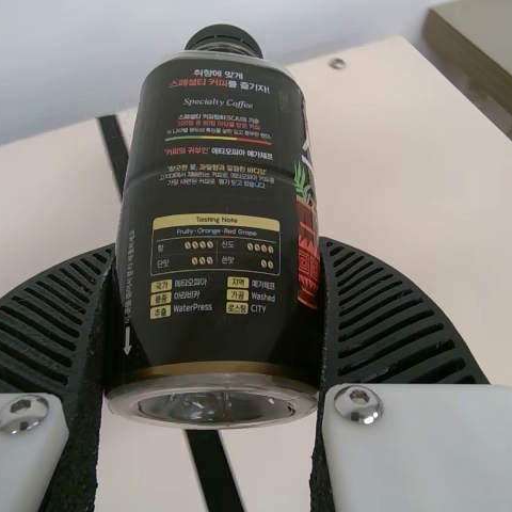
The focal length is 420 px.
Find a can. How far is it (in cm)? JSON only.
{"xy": [213, 347], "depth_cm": 8.9}
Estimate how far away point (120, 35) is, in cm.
38.8
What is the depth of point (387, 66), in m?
0.410
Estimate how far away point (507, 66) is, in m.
0.411
